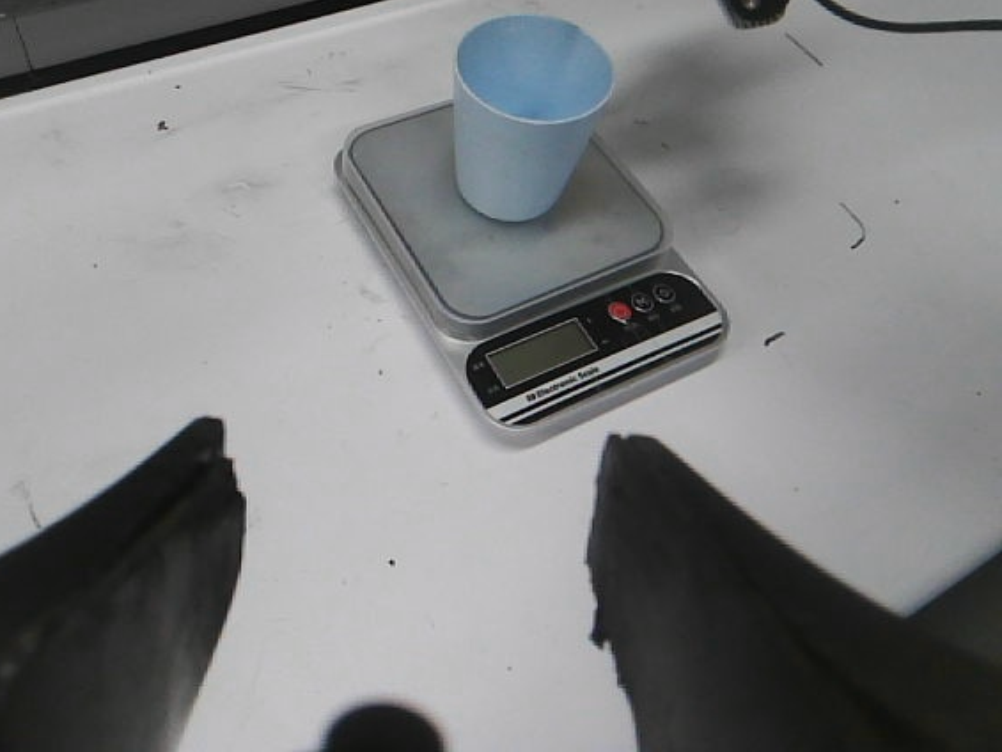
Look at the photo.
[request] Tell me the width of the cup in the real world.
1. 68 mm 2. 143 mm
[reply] 1
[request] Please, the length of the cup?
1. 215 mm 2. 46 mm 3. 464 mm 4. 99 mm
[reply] 4
